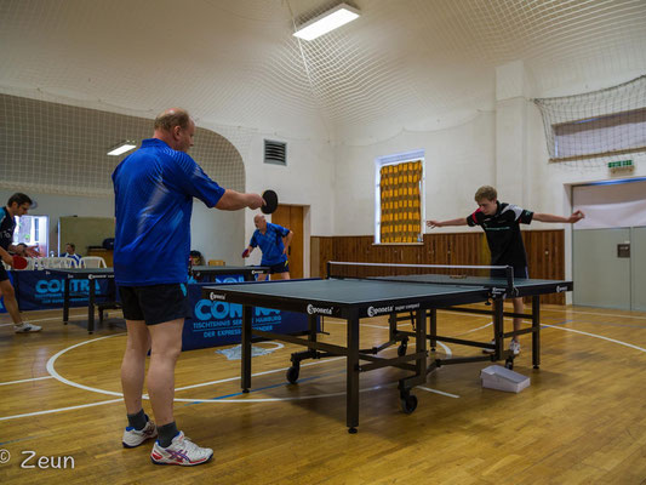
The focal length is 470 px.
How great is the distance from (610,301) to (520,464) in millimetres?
8727

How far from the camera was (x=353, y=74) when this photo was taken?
11.8 m

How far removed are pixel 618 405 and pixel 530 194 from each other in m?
7.63

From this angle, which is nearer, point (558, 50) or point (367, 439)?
point (367, 439)

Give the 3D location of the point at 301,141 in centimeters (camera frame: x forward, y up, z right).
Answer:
(1395, 300, -64)

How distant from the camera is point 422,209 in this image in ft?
41.3

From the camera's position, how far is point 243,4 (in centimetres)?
993

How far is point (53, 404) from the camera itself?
138 inches

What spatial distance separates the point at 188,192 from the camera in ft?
8.28

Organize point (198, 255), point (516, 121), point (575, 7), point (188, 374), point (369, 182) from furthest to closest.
point (198, 255)
point (369, 182)
point (516, 121)
point (575, 7)
point (188, 374)

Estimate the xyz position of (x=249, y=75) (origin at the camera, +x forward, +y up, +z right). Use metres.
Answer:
(11.89, 4.20, -1.86)

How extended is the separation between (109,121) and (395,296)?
11927 millimetres

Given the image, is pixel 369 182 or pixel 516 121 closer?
pixel 516 121

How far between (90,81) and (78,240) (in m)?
8.72

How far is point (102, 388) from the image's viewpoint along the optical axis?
393 cm

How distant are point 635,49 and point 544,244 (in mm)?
4137

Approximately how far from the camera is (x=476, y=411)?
333 cm

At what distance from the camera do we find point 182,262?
252 centimetres

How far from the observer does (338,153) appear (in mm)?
14657

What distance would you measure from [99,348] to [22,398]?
2054 millimetres

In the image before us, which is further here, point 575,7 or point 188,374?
point 575,7

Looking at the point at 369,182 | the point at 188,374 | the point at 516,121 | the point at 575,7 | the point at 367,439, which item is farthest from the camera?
the point at 369,182

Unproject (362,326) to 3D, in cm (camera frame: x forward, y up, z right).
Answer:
(730, -131, 63)
